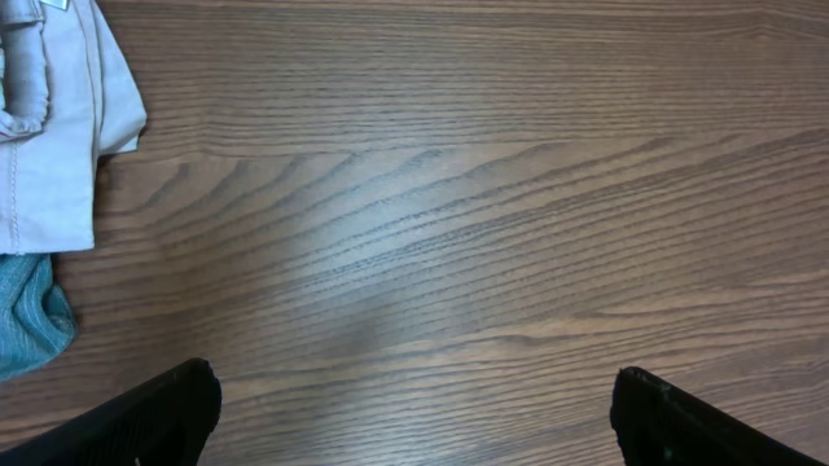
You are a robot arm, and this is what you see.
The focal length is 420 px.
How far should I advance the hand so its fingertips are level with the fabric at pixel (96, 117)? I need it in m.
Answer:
approx. 0.130m
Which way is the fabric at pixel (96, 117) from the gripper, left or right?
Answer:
left
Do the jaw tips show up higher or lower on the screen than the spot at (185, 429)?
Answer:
higher
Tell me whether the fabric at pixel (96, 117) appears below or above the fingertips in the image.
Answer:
above
